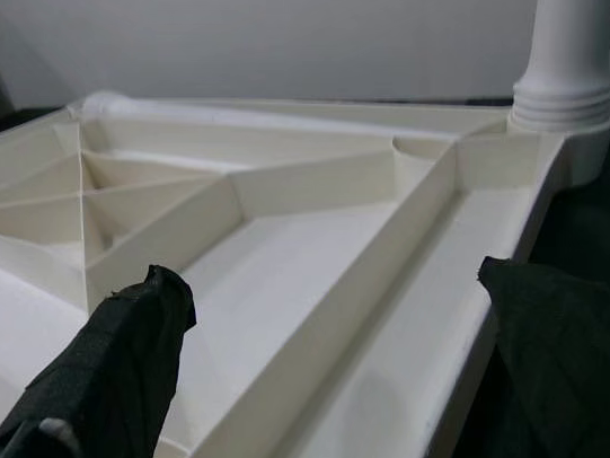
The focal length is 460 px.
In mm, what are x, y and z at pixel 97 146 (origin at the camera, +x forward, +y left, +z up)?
(467, 208, 83)

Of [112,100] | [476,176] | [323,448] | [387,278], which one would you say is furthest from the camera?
[112,100]

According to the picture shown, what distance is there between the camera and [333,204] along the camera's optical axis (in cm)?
29.1

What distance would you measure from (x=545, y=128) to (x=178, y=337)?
0.836 ft

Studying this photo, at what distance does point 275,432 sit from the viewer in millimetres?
156

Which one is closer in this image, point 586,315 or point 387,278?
point 586,315

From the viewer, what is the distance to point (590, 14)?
24.3 cm

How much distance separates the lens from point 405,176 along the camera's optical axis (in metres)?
0.279

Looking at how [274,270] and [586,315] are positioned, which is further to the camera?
[274,270]

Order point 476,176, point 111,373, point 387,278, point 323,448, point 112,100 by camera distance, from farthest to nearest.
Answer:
1. point 112,100
2. point 476,176
3. point 387,278
4. point 323,448
5. point 111,373

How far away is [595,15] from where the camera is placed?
0.796 ft

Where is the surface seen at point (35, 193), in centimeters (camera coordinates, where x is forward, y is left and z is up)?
(36.9, 21.4, 2.8)

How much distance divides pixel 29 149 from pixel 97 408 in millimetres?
461

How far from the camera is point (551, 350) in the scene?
78 mm

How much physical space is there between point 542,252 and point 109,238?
26.3 cm

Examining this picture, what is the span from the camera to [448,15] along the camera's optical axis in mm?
453

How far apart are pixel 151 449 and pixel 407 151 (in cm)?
24.8

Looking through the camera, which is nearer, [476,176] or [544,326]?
[544,326]

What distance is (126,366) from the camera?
0.069 meters

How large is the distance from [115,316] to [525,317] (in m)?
0.074

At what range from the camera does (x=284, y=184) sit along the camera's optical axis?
0.966 feet

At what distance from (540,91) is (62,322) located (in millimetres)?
297

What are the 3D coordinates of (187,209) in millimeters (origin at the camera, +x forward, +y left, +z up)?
(273, 68, 11)
